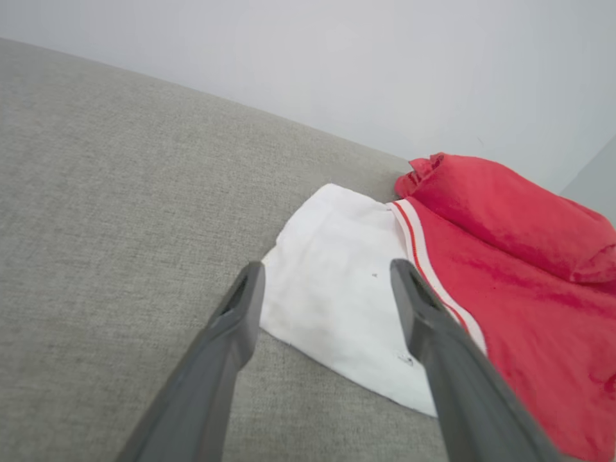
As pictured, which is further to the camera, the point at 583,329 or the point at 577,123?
the point at 577,123

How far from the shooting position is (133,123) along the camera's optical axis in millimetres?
245

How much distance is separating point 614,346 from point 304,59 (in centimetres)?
48.2

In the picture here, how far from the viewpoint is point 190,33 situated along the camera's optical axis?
17.10 inches

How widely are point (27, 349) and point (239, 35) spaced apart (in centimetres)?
45.0

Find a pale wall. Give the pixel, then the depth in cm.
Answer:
(370, 63), 47.5 cm

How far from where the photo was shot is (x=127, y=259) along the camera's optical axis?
6.24 inches

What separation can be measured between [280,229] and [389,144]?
43.2cm

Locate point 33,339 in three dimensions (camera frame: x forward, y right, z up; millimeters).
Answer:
(124, -104, -41)

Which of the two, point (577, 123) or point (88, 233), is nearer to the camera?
point (88, 233)

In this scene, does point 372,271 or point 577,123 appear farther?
point 577,123

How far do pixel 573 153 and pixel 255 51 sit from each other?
2.150ft

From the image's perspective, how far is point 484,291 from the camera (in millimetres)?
215

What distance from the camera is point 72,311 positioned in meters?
0.135

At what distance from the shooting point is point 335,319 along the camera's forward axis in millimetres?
166

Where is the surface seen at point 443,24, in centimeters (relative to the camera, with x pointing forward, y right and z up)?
(44.2, 19.9, 30.6)

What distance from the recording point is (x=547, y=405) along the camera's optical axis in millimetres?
161

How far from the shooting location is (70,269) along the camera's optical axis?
14.7 cm
